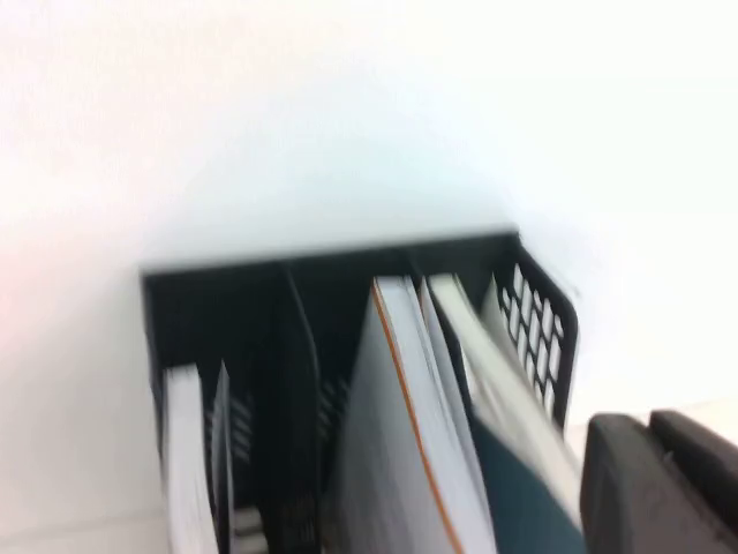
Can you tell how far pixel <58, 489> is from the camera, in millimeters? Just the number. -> 561
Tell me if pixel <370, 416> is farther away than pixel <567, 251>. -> No.
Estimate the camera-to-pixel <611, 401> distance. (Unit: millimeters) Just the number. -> 660
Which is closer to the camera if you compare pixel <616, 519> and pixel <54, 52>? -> pixel <616, 519>
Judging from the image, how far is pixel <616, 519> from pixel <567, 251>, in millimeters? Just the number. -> 452
